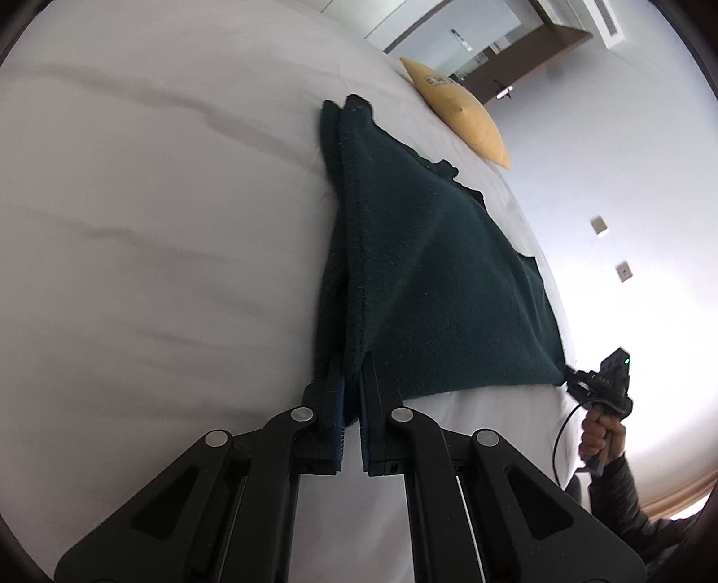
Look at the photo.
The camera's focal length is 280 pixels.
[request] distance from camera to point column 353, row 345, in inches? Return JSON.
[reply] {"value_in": 4.6}
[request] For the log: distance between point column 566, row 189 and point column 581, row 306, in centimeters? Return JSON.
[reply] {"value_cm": 80.9}
